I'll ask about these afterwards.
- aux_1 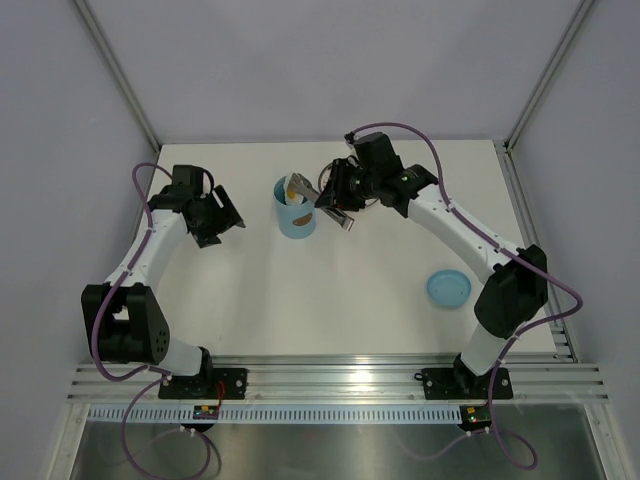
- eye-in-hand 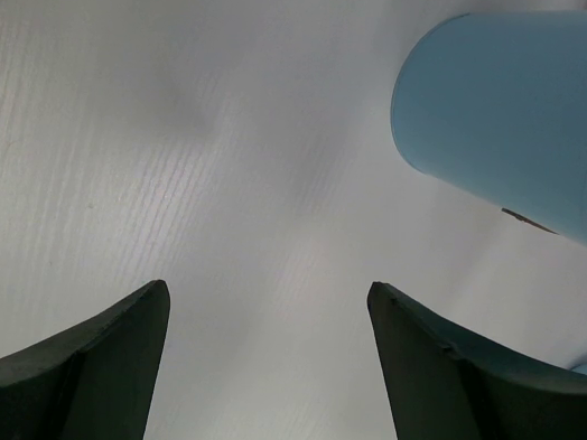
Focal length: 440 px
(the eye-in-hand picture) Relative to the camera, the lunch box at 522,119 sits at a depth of 0.202 m.
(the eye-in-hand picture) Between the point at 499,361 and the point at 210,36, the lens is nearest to the point at 499,361.
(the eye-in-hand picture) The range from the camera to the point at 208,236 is 0.267 m.
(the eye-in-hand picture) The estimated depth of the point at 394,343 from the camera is 0.124 m.
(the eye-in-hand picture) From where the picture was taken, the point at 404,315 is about 0.114 m away.
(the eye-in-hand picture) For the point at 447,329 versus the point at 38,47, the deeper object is the point at 38,47.
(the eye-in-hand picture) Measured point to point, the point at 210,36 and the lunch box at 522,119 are 0.156 m apart.
